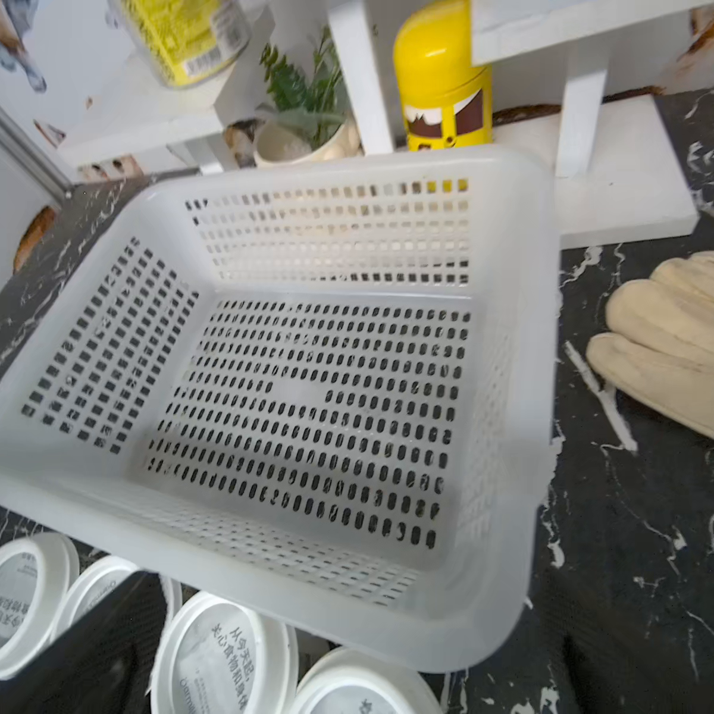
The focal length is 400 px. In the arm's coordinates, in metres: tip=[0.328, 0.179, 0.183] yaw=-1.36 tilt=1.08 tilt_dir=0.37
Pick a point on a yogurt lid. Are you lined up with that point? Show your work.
Yogurt lid: pixel (13, 596)
Where the gripper would land if lowered straight down: (405, 611)
Gap right in the picture ≈ -0.252 m
Gap up in the picture ≈ 0.014 m
Picture right, in the arm's axes = (cos(yaw), sin(yaw)) = (cos(-1.36), sin(-1.36)) = (0.209, -0.978)
Picture up, in the arm's axes = (-sin(yaw), cos(yaw)) = (0.978, 0.209)
Move = gap right × picture right + gap up × picture up = -0.252 × (0.209, -0.978) + 0.014 × (0.978, 0.209) = (-0.039, 0.249) m
Target = tip + move = (0.328, 0.179) + (-0.039, 0.249) = (0.289, 0.428) m
Length of the move = √((-0.039)² + 0.249²) = 0.252 m
Lined up (within 0.02 m)? 0.252 ≥ 0.02, so no
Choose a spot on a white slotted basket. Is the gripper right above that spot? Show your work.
White slotted basket: pixel (267, 412)
Where the gripper would land if lowered straight down: (405, 611)
Gap right in the picture ≈ -0.123 m
Gap up in the picture ≈ 0.141 m
Picture right, in the arm's axes = (cos(yaw), sin(yaw)) = (cos(-1.36), sin(-1.36)) = (0.209, -0.978)
Picture up, in the arm's axes = (-sin(yaw), cos(yaw)) = (0.978, 0.209)
Move = gap right × picture right + gap up × picture up = -0.123 × (0.209, -0.978) + 0.141 × (0.978, 0.209) = (0.112, 0.150) m
Target = tip + move = (0.328, 0.179) + (0.112, 0.150) = (0.440, 0.329) m
Length of the move = √(0.112² + 0.150²) = 0.187 m
Lined up (within 0.02 m)? 0.187 ≥ 0.02, so no
